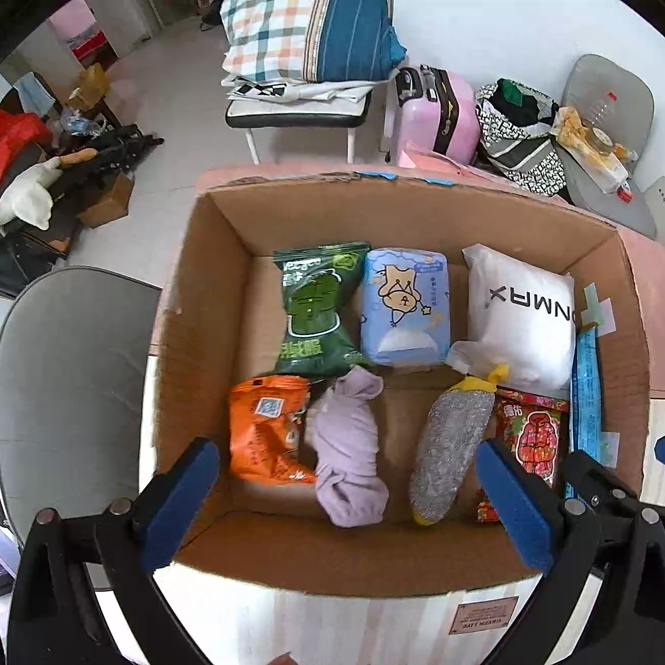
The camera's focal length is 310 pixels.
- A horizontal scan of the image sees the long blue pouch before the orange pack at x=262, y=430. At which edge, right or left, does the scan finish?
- left
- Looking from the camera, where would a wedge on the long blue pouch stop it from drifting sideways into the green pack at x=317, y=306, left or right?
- left
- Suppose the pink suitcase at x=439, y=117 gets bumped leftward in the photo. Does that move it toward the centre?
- yes
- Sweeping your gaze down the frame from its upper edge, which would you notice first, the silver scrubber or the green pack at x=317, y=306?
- the green pack
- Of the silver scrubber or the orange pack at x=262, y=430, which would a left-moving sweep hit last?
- the orange pack
